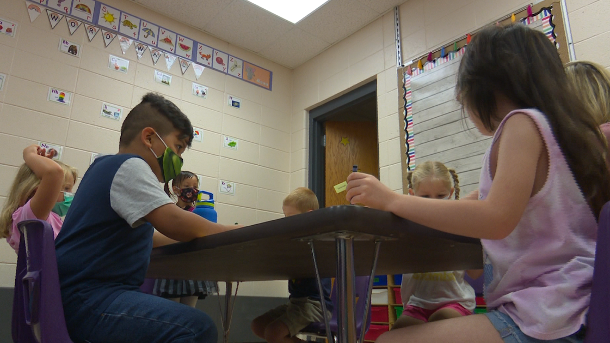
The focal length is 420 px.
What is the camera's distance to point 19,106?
2895 mm

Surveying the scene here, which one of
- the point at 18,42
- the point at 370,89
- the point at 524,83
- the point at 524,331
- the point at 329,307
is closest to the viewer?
the point at 524,331

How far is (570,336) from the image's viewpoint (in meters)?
0.64

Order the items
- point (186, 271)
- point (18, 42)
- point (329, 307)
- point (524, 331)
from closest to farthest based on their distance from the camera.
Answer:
point (524, 331) → point (186, 271) → point (329, 307) → point (18, 42)

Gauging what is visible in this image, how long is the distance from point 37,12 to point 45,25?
0.32 feet

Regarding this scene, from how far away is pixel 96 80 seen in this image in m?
3.29

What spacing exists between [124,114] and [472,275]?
286 cm

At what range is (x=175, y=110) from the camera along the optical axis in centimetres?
145

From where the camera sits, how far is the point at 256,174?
4.11 metres

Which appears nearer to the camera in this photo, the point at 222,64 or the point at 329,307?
the point at 329,307

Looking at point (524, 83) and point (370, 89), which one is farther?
point (370, 89)

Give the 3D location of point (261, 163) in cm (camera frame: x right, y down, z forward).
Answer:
(-43, -8, 419)

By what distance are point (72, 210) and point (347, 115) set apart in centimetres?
384

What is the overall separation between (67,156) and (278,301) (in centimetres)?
207

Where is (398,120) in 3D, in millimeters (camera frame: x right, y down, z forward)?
(769, -420, 3459)

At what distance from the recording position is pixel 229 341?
10.8ft

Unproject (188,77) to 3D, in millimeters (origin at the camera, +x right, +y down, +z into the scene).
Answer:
(-1058, -851, 3805)

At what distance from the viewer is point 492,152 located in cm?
80

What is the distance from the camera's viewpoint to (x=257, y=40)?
4203 millimetres

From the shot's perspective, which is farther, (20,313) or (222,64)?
(222,64)

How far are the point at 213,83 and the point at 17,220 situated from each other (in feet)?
7.71

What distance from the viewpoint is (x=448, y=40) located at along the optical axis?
3.23 meters

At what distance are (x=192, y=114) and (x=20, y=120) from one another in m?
1.30
